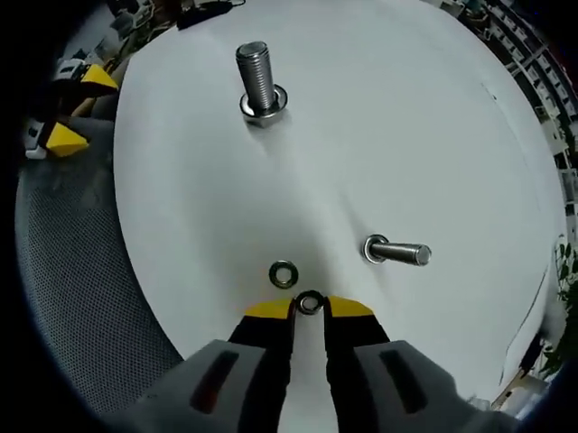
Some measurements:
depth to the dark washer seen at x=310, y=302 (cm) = 12.1
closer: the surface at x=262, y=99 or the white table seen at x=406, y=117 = surface at x=262, y=99
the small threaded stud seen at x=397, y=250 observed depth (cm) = 8.6
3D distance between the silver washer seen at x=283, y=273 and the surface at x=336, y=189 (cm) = 6.8
